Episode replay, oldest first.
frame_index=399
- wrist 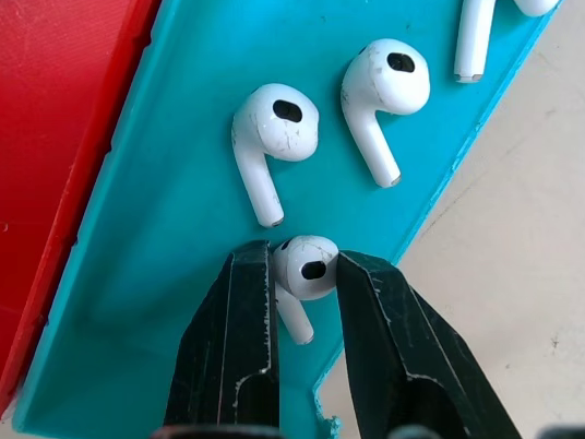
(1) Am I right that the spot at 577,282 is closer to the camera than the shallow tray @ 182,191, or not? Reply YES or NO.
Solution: NO
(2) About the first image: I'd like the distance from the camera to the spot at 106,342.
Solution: 10.5 centimetres
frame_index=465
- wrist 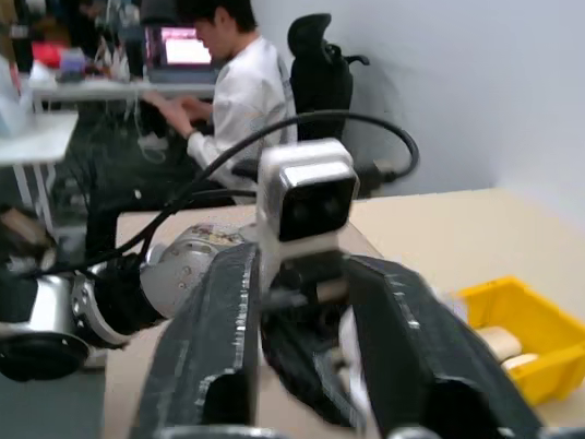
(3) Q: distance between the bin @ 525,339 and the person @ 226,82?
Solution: 86.1 centimetres
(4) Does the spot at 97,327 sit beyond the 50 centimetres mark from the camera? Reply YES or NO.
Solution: NO
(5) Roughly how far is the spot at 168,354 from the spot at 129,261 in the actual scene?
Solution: 29.1 centimetres
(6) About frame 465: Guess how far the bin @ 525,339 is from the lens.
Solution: 46.9 centimetres
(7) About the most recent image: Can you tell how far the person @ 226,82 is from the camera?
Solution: 106.1 centimetres
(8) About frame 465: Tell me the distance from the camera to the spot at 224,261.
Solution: 8.3 centimetres
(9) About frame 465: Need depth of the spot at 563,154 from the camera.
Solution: 77.9 centimetres
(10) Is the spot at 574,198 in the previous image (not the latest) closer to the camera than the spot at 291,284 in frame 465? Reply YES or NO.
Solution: YES
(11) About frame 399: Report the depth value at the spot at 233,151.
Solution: 9.7 centimetres
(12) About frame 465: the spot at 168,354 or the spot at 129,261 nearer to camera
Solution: The spot at 168,354
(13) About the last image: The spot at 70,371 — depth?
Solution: 32.4 centimetres
